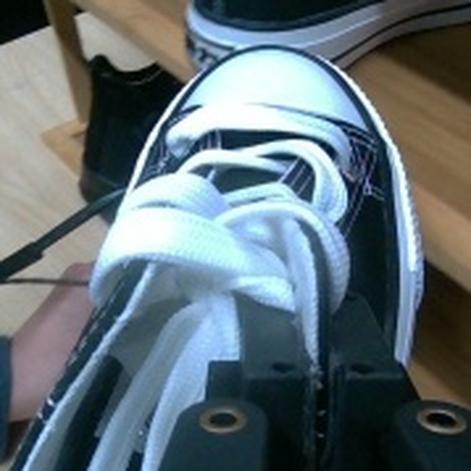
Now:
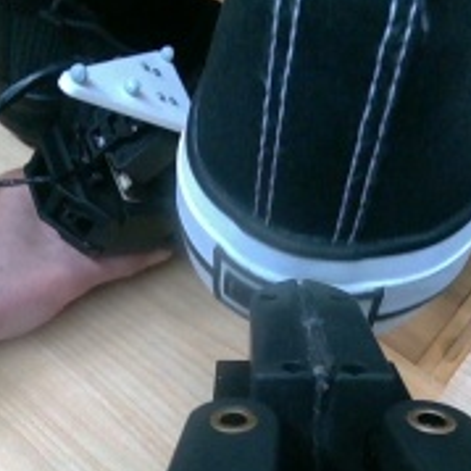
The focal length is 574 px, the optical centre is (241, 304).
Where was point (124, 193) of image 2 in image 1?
hidden
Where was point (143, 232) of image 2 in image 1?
hidden
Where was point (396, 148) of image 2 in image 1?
moved
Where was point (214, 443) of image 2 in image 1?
on the gripper
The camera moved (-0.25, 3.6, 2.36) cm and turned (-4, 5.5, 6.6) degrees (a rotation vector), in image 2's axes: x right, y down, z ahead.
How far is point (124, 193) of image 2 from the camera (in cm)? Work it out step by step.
Match in image 1: hidden, so can't triangulate
Depth by eye ≈ 28.4 cm
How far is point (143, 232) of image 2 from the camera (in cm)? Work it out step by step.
Match in image 1: hidden, so can't triangulate
Depth by eye ≈ 30.0 cm
